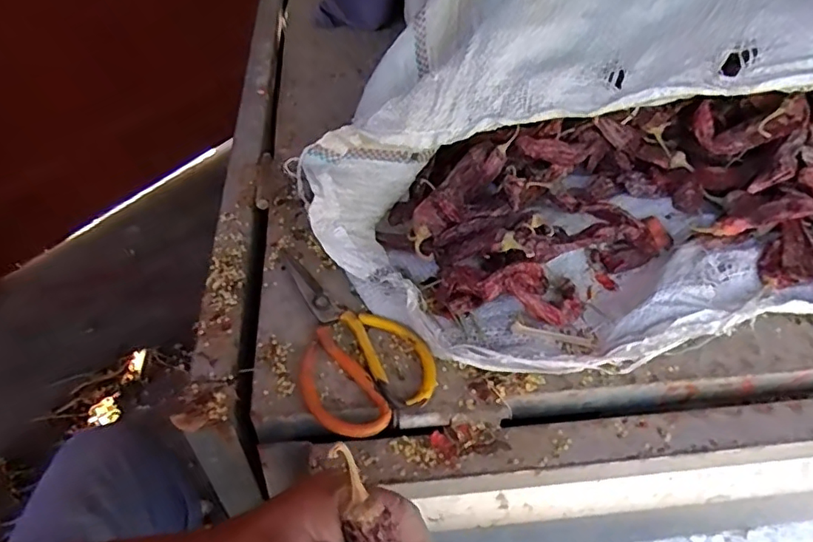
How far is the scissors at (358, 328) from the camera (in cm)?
48.0
